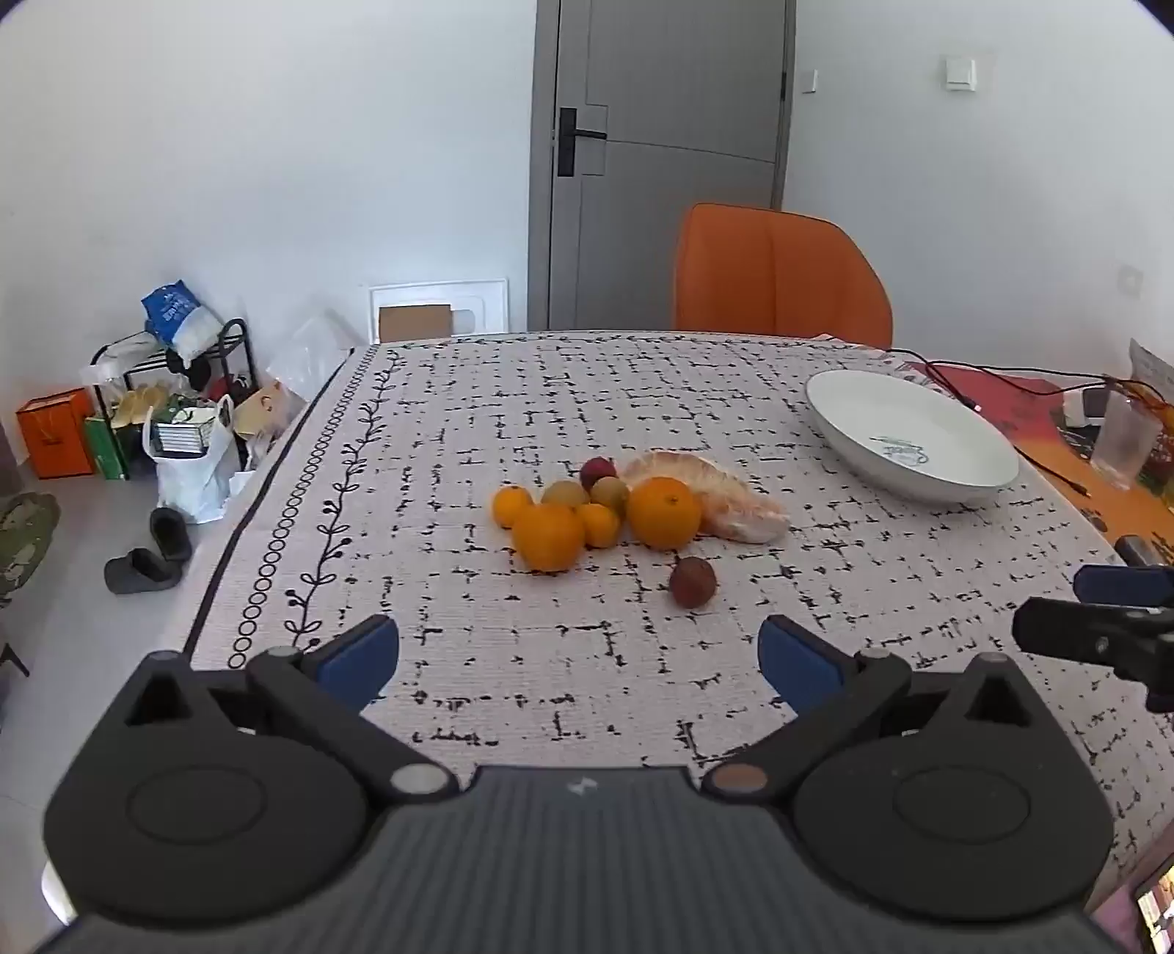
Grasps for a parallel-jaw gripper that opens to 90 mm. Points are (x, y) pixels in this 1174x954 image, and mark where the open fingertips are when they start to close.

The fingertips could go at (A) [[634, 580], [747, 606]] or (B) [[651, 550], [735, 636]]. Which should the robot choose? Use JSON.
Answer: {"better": "A", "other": "blocked"}

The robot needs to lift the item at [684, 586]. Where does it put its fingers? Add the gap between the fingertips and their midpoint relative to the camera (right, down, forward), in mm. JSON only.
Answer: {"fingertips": [[648, 581], [734, 601]], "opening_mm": 46, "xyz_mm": [56, 52, 273]}

